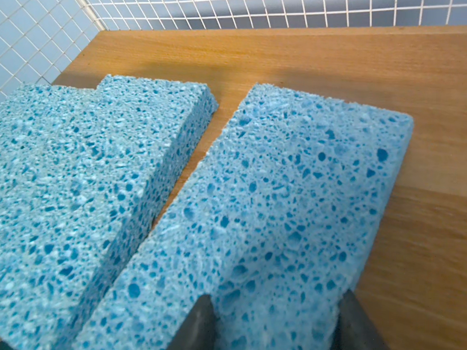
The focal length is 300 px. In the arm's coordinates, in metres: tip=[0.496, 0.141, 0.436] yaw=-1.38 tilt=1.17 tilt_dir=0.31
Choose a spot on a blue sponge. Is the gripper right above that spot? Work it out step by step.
Blue sponge: pixel (262, 237)
Going straight down, the gripper lands at: (269, 315)
Offset right in the image ≈ -0.001 m
Offset up in the image ≈ 0.023 m
Image right, in the arm's axes = (cos(yaw), sin(yaw)) = (cos(-1.38), sin(-1.38)) = (0.190, -0.982)
Image up, in the arm's axes = (-sin(yaw), cos(yaw)) = (0.982, 0.190)
Move = offset right × image right + offset up × image up = -0.001 × (0.190, -0.982) + 0.023 × (0.982, 0.190) = (0.022, 0.005) m
Goal = tip + move = (0.496, 0.141) + (0.022, 0.005) = (0.518, 0.146) m
Length of the move = √(0.022² + 0.005²) = 0.023 m
Lined up (within 0.02 m)? 0.023 ≥ 0.02, so no
